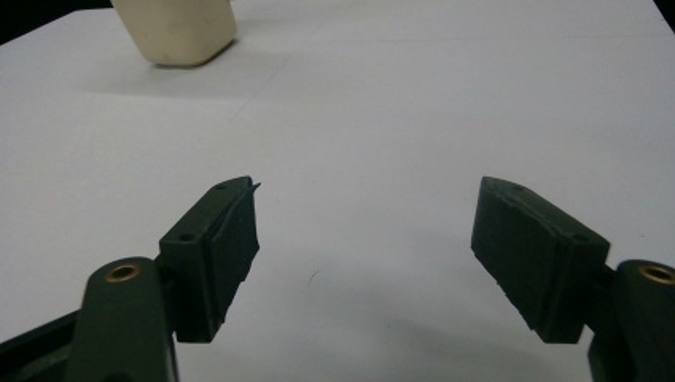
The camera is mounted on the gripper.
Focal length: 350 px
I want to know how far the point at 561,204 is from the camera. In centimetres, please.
15.3 cm
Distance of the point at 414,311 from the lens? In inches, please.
5.1 in
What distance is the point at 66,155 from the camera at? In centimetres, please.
25.1 cm
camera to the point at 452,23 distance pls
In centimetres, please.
30.8 cm
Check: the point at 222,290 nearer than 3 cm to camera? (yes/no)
No
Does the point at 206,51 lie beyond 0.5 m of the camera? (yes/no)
No
